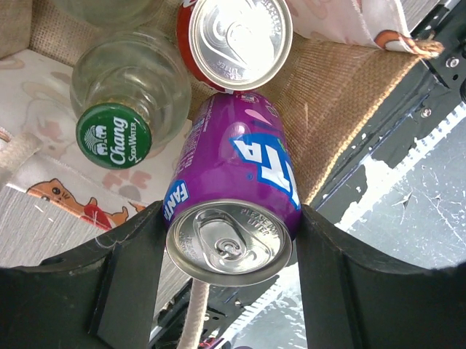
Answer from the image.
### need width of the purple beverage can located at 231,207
approx. 5.6 cm

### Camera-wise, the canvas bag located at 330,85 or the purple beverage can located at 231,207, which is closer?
the purple beverage can

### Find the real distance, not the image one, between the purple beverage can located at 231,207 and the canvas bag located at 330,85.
approx. 11.4 cm

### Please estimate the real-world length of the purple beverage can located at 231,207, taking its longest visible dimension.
approx. 10.6 cm

